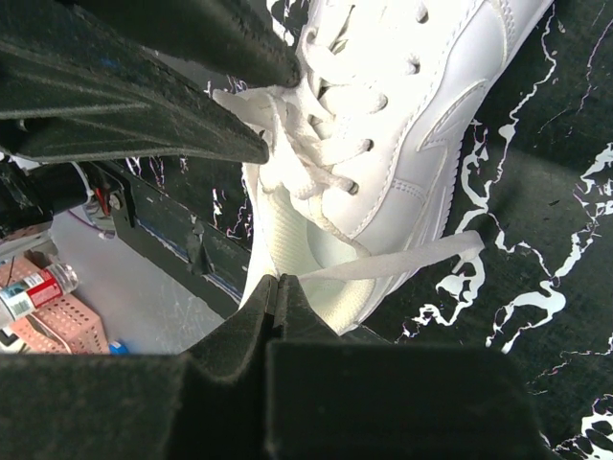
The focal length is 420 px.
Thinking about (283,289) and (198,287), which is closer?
(283,289)

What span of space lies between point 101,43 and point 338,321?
14.0 centimetres

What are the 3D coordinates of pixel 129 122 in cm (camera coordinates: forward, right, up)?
(12.3, -5.3, 3.2)

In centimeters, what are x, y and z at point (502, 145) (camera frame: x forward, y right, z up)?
(19.8, 9.3, 4.0)

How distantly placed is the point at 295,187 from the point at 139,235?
44.2cm

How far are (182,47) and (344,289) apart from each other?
11.4cm

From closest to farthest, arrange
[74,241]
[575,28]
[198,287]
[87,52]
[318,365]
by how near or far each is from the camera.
[318,365] → [87,52] → [575,28] → [198,287] → [74,241]

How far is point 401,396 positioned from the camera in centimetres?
3.1

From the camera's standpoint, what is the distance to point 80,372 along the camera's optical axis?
3.1 cm

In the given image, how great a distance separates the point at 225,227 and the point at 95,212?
0.914 feet

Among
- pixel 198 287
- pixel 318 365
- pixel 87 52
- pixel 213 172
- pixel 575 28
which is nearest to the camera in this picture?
pixel 318 365

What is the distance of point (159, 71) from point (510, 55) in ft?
0.37

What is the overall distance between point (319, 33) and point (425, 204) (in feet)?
0.24

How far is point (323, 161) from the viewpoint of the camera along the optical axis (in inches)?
5.18

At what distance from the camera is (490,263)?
0.749 feet

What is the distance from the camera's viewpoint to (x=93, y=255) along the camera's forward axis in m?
0.68

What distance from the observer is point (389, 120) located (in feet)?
0.41

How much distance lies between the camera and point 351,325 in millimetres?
192

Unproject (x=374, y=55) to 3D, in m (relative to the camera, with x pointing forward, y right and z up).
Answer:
(0.122, 0.020, 0.051)

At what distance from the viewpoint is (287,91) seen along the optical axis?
0.447 ft

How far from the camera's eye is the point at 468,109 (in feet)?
0.46

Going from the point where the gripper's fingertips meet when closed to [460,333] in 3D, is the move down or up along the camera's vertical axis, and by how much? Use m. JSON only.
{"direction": "down", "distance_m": 0.046}

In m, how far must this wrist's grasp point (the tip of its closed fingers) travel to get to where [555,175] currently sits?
0.14

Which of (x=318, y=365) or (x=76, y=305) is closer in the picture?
(x=318, y=365)

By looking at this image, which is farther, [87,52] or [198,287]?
[198,287]

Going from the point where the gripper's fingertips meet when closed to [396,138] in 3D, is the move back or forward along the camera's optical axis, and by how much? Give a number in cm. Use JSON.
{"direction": "back", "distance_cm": 2.1}

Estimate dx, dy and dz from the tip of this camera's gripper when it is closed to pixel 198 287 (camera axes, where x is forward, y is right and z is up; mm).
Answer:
(323, -113, -47)
